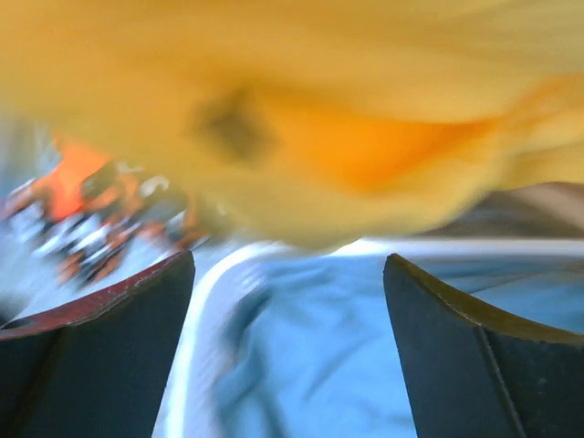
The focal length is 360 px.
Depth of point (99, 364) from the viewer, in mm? 83 millimeters
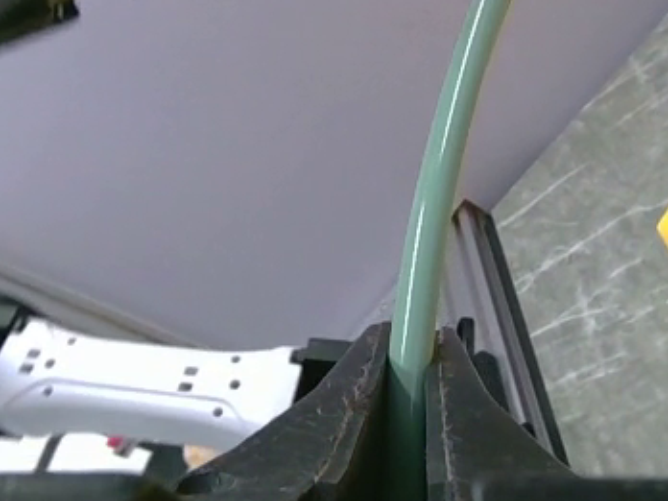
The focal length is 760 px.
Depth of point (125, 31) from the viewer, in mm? 618 millimeters
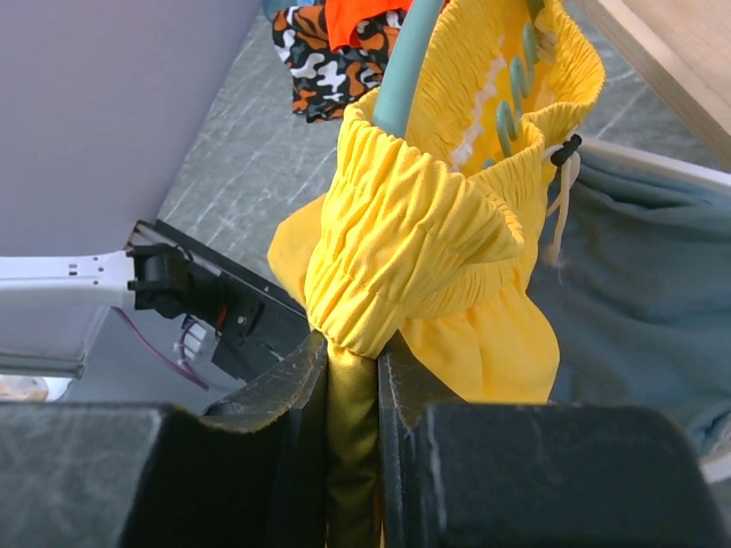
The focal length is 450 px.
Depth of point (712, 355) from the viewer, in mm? 346 millimeters
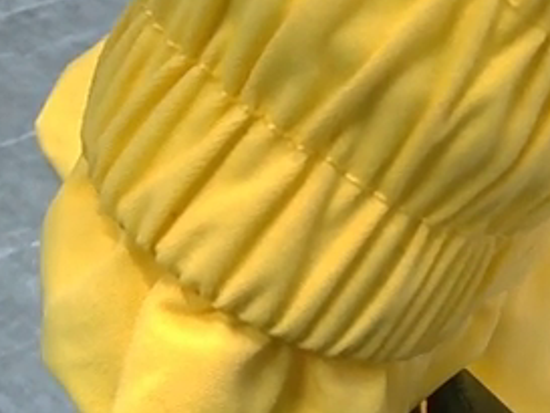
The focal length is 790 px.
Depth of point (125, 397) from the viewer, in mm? 90 millimeters
